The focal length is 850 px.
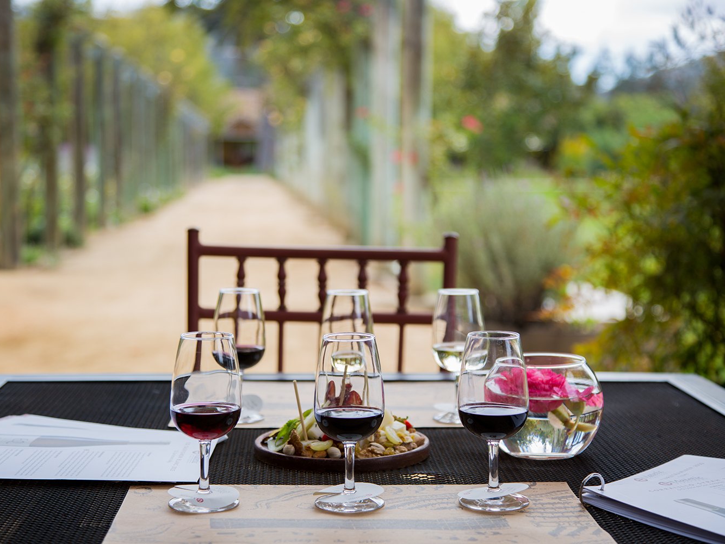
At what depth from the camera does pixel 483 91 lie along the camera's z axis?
10.4m

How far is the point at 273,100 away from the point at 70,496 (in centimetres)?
2367

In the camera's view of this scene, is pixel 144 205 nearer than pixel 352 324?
No

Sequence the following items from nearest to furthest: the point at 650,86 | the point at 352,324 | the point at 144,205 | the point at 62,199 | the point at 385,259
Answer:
the point at 352,324
the point at 385,259
the point at 650,86
the point at 62,199
the point at 144,205

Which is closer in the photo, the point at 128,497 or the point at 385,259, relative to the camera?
the point at 128,497

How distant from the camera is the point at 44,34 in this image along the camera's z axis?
1057 cm

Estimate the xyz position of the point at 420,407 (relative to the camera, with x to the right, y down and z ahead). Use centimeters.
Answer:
(10, 24, 152)

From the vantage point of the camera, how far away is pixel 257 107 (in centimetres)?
6366

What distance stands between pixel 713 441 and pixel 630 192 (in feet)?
5.82

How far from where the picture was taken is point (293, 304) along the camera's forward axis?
7036 millimetres

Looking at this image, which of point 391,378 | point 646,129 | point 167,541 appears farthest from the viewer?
point 646,129

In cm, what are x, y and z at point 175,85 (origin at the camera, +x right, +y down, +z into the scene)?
(-658, -657, 2974)

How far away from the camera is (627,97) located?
627 inches

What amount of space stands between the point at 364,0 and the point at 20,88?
4.16 meters

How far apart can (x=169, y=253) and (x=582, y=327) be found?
757 cm

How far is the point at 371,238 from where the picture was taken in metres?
10.0

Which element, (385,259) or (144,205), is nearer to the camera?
(385,259)

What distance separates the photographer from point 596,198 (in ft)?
11.3

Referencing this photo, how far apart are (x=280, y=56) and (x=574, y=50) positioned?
5361mm

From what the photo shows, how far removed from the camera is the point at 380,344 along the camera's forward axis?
18.5ft

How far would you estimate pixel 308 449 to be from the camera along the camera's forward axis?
1.18m

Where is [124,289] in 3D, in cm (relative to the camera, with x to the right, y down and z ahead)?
(-232, 17, 822)

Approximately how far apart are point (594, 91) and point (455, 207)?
19.0 ft
